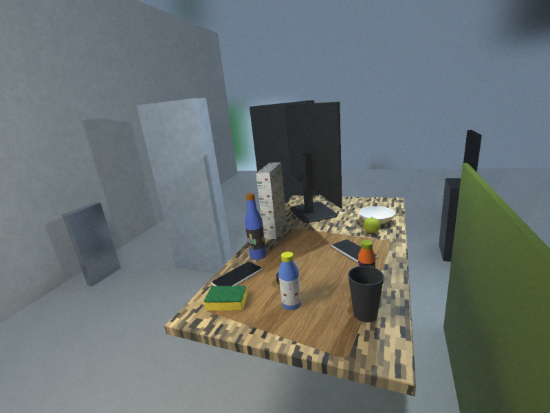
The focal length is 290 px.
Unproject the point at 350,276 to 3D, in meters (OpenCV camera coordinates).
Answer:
(0.180, 0.167, 0.702)

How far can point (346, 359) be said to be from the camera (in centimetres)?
60.3

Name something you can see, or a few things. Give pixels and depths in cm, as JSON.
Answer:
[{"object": "phone", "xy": [237, 274], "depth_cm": 92.9}, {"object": "bowl", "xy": [377, 213], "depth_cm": 126.7}, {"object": "bottle", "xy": [254, 230], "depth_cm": 98.5}, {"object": "box", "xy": [271, 199], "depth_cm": 111.0}]

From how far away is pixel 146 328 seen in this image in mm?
1868

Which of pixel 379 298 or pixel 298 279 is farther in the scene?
pixel 298 279

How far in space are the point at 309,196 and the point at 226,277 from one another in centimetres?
58.4

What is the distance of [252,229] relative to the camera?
984 mm

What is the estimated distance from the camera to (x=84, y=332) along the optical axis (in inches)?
74.36

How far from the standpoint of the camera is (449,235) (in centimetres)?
217.5

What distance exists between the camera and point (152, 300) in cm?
214.6

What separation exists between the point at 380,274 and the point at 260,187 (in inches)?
22.26

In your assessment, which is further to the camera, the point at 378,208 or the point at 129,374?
the point at 129,374

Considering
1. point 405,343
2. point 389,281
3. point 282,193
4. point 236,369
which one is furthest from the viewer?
point 236,369

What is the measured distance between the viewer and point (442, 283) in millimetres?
2000

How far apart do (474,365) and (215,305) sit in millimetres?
951

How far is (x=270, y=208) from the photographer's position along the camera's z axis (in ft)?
3.69

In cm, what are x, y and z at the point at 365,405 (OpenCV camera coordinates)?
(39.3, 86.4, 127.2)

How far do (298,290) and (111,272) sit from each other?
2377 millimetres
